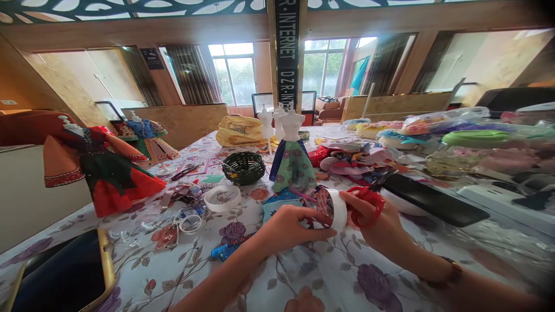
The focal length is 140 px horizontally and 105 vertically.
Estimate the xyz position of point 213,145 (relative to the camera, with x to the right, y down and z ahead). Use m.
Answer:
(-0.345, -0.104, 0.820)

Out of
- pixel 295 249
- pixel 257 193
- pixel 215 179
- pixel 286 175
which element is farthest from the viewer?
pixel 215 179

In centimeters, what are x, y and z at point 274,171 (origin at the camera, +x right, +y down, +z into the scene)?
(0.7, 4.5, 37.1)

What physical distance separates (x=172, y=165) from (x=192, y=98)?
2.508 m

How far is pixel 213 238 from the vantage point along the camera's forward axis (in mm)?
246

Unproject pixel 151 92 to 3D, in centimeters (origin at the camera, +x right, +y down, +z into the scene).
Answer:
(-198.1, -142.8, 226.8)

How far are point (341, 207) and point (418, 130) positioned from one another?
59.9 centimetres

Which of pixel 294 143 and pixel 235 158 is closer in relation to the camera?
pixel 294 143

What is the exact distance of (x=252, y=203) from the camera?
328mm

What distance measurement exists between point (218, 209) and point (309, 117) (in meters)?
3.194

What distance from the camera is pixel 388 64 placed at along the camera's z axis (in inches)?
81.26

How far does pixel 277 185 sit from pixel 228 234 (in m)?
0.159

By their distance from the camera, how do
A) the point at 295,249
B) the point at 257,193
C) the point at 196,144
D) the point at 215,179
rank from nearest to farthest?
the point at 295,249 → the point at 257,193 → the point at 215,179 → the point at 196,144

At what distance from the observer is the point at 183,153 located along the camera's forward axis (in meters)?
0.685

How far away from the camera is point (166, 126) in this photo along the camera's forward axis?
2844mm

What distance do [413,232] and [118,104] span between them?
4002 mm

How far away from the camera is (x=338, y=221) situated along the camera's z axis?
0.195 meters

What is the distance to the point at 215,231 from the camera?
260mm

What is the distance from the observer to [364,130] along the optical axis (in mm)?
767

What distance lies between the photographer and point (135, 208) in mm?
334

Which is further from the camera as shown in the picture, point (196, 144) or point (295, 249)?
point (196, 144)

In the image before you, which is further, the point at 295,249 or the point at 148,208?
the point at 148,208

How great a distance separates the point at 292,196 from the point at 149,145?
48.0cm
